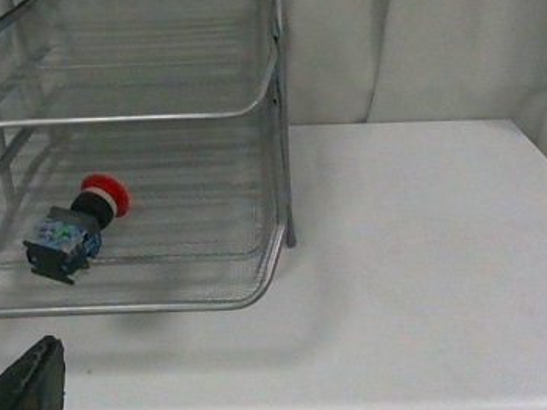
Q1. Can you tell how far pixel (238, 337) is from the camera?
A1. 46.3 centimeters

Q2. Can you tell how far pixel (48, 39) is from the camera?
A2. 66.0 centimeters

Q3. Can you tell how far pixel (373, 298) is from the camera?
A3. 49.9 centimeters

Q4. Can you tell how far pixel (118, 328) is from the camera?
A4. 46.8 centimeters

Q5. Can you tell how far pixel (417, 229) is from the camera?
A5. 58.0 centimeters

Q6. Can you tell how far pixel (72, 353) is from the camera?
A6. 44.8 centimeters

